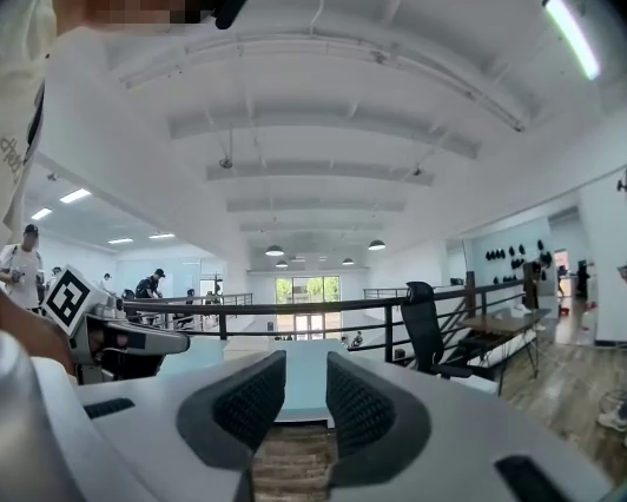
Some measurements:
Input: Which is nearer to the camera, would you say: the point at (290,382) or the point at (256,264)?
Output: the point at (290,382)
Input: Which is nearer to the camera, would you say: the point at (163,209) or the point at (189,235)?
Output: the point at (163,209)
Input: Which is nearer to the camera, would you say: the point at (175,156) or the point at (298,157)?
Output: the point at (175,156)
